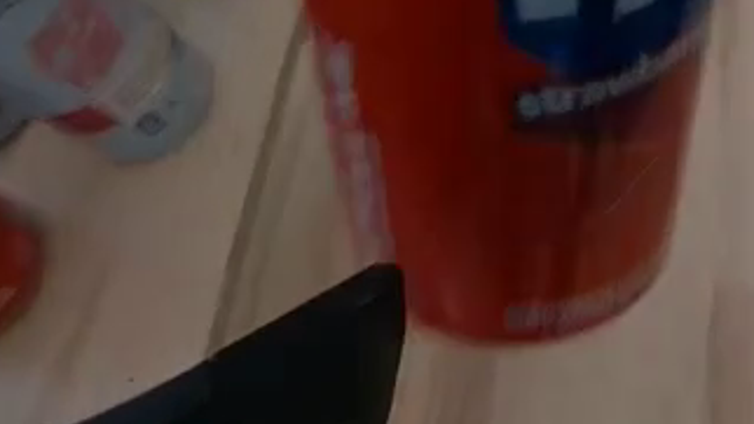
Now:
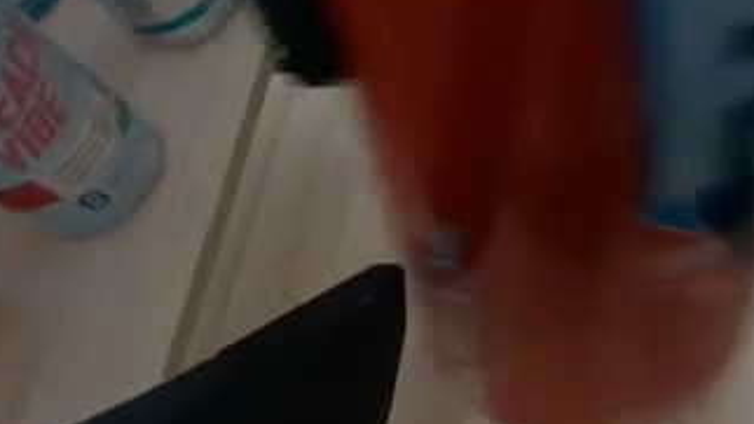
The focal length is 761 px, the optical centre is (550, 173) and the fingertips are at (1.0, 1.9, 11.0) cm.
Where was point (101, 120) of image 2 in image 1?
[154, 46]
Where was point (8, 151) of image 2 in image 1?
[72, 71]
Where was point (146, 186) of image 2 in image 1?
[199, 111]
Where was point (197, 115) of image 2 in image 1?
[241, 45]
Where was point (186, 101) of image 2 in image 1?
[230, 32]
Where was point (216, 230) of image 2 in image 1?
[265, 153]
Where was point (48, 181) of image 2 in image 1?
[108, 103]
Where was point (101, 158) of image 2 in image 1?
[156, 82]
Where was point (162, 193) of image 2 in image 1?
[214, 119]
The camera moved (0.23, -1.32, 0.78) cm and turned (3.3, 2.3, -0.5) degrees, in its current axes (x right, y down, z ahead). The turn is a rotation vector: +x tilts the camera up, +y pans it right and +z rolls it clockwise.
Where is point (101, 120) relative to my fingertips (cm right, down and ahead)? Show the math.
In image 1: (154, 46)
Lens distortion: small
Corrected for the turn = (154, 46) rotated by (-3.3, -2.3, 0.5) degrees = (119, 85)
Shift in y = 85 - 120 = -35 px
Pixels from centre = 85 - 173 = -88 px
Depth = (focal length * move down - pixels from centre * move ahead) / shift = (761 * (-1.32) - (-88) * 0.78) / (-35) = (-1004.52 - (-68.64)) / (-35) = -935.88 / (-35) = 26.7 cm
Right of the camera ≈ -16.0 cm
Down from the camera ≈ -1.9 cm
Offset = (right, down, depth) - fingertips = (-16.0, -1.9, 26.7) - (1.0, 1.9, 11.0) = (-17.0, -3.8, 15.7) cm
Between the fingers? no
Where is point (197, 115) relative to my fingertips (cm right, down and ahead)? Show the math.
In image 1: (241, 45)
Lens distortion: small
Corrected for the turn = (241, 45) rotated by (-3.3, -2.3, 0.5) degrees = (208, 85)
Shift in y = 85 - 115 = -30 px
Pixels from centre = 85 - 173 = -88 px
Depth = (focal length * move down - pixels from centre * move ahead) / shift = (761 * (-1.32) - (-88) * 0.78) / (-30) = (-1004.52 - (-68.64)) / (-30) = -935.88 / (-30) = 31.2 cm
Right of the camera = (x - centre x) * depth / focal length = (197 - 550) * 31.2 / 761 = -14.5 cm
Down from the camera = (y - centre y) * depth / focal length = (115 - 173) * 31.2 / 761 = -2.4 cm
Offset = (right, down, depth) - fingertips = (-14.5, -2.4, 31.2) - (1.0, 1.9, 11.0) = (-15.5, -4.3, 20.2) cm
Between the fingers? no
